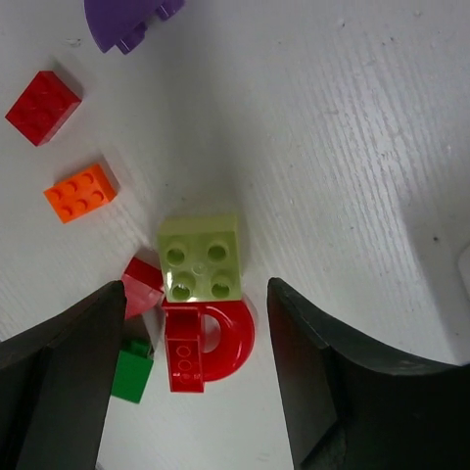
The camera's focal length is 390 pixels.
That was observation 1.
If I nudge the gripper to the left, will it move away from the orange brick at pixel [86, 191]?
Nope

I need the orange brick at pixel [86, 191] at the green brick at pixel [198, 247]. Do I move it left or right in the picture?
Right

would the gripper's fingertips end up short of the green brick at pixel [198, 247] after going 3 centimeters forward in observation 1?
Nope

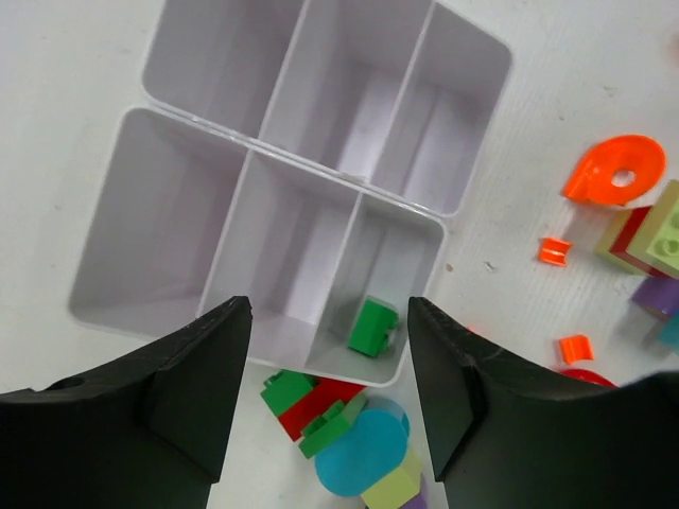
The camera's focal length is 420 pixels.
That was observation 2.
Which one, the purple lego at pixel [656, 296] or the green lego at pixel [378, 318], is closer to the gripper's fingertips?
The green lego

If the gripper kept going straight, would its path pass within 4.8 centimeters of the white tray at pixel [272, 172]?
Yep

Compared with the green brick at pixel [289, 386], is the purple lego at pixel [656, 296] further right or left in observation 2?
Right

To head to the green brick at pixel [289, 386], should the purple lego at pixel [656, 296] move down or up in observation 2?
Down

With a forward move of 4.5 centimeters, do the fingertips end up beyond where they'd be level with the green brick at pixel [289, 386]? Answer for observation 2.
Yep

